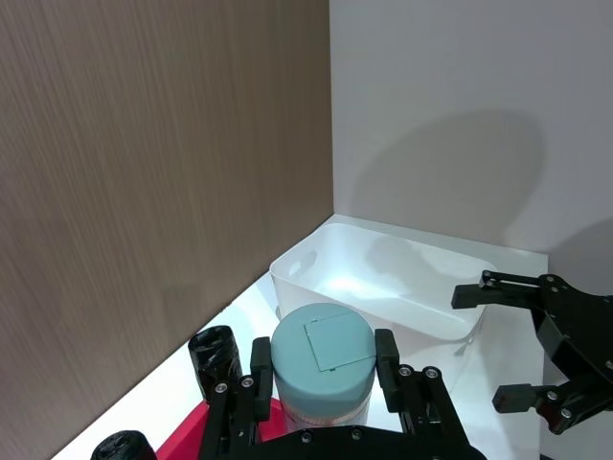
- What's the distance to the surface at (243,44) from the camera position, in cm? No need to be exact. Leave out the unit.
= 59
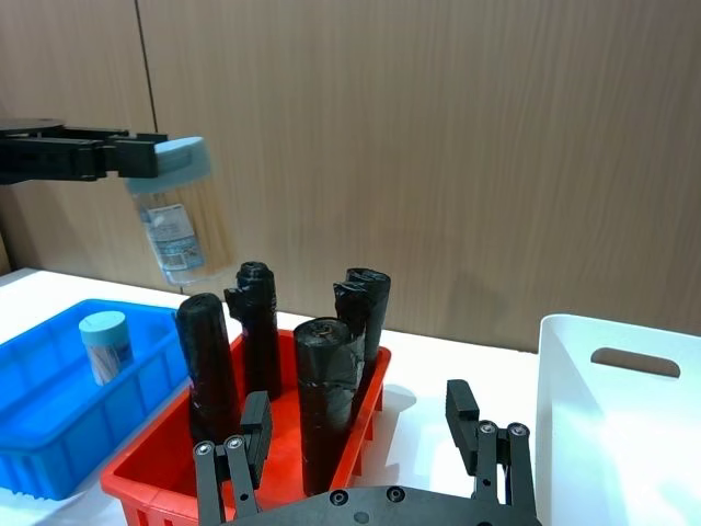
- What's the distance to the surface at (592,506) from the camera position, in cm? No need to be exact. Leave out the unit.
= 38
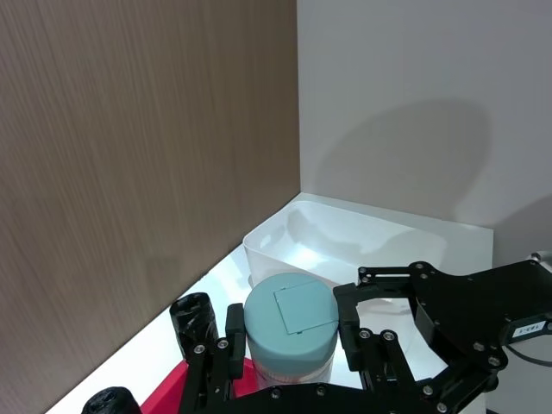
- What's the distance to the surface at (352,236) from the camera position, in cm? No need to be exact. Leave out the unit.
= 67
